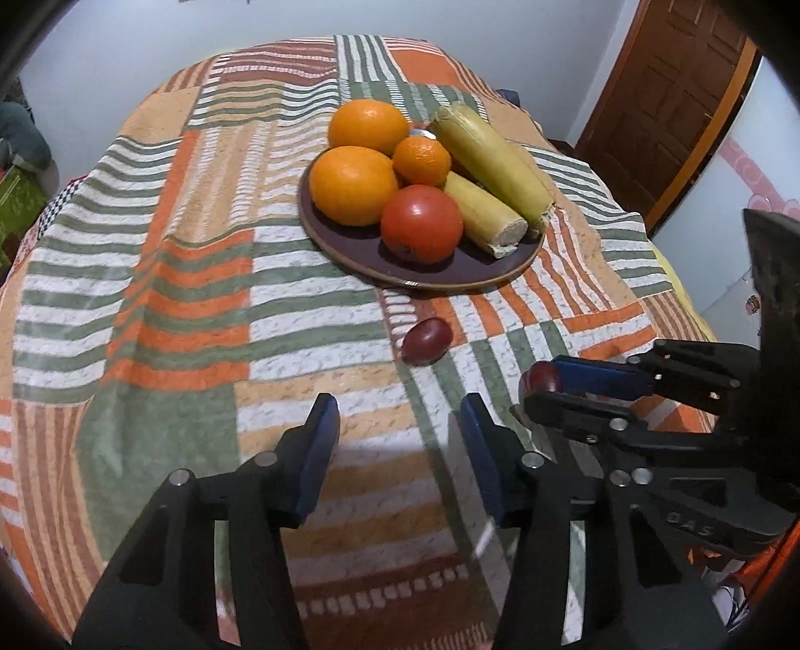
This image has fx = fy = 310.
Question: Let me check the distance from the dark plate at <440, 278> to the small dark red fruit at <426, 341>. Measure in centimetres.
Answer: 5.2 centimetres

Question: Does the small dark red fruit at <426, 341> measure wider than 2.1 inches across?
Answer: no

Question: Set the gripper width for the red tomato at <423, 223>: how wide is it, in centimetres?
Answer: 4.8 centimetres

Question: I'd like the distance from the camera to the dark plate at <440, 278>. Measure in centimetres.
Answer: 18.4 centimetres

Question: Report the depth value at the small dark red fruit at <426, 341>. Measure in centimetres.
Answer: 14.8 centimetres

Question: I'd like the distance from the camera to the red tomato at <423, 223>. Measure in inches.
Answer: 6.4 inches

